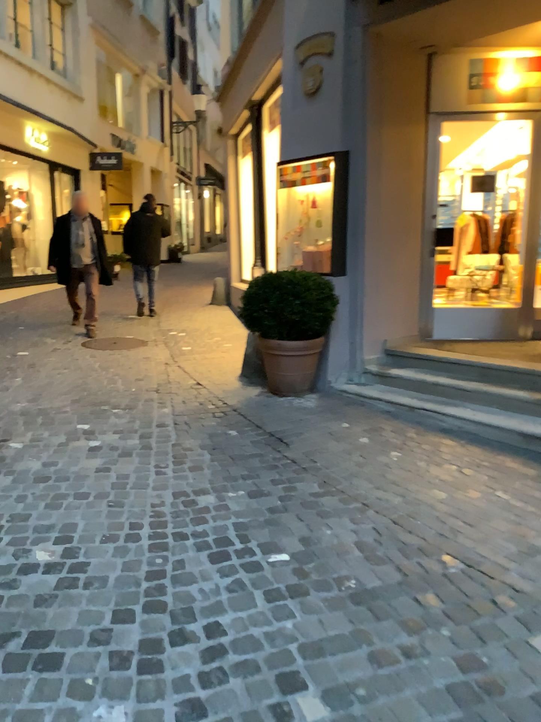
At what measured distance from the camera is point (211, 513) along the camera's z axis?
279cm

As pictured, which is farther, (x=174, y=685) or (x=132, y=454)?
(x=132, y=454)

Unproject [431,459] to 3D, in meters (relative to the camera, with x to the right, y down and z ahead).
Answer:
(0.95, 0.63, 3.51)

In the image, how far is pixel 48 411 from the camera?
4.19 metres

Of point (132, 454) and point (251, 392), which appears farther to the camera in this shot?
point (251, 392)

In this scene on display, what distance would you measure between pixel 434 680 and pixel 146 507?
152 cm

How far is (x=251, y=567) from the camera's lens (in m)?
2.35

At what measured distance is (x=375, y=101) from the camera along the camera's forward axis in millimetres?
4824

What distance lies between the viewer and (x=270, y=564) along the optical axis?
7.77ft

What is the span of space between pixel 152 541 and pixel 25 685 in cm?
85

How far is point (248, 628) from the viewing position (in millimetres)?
1978

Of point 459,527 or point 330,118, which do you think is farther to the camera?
point 330,118

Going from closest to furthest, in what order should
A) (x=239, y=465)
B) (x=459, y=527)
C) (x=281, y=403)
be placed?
(x=459, y=527)
(x=239, y=465)
(x=281, y=403)

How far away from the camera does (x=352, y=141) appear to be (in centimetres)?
465

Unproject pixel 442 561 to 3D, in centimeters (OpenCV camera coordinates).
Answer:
(71, 85, 243)

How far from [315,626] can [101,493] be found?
1.39 metres

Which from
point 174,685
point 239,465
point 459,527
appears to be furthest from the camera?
point 239,465

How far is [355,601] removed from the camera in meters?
2.15

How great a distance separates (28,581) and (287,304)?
2.78 meters

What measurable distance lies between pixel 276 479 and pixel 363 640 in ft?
4.32

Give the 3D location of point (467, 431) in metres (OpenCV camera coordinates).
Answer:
(1.30, 0.52, 3.91)

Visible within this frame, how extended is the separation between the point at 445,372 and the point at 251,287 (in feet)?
5.40

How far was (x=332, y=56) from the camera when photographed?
474cm
